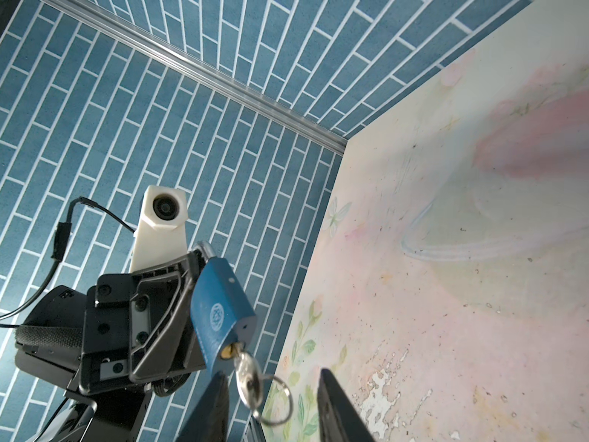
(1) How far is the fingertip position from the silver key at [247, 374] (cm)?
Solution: 0.8
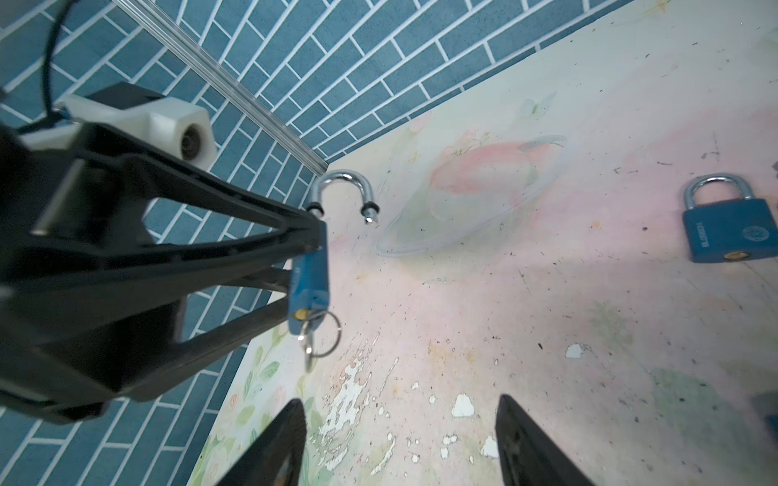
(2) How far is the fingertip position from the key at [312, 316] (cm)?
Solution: 4.6
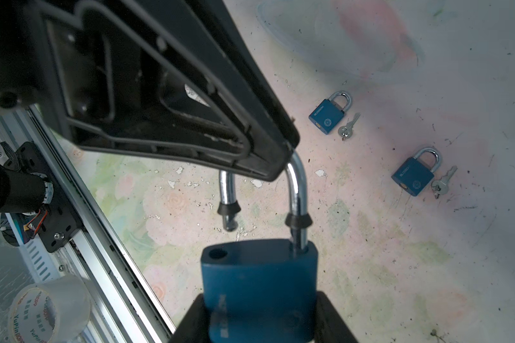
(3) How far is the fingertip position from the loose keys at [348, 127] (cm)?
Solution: 29.3
